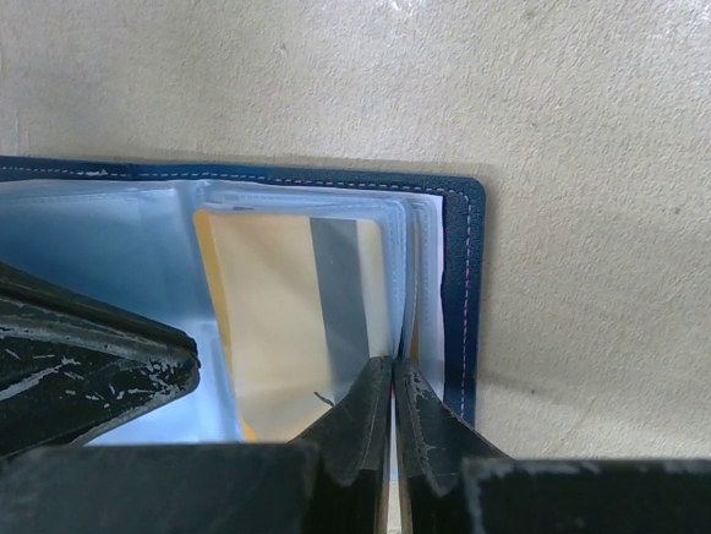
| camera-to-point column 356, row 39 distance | 13.1 centimeters |
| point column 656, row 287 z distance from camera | 12.7 centimeters |
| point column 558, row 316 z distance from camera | 13.9 centimeters |
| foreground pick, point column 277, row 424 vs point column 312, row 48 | point column 312, row 48 |
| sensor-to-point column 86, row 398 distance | 13.7 centimeters |
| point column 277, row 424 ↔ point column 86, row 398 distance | 6.2 centimeters |
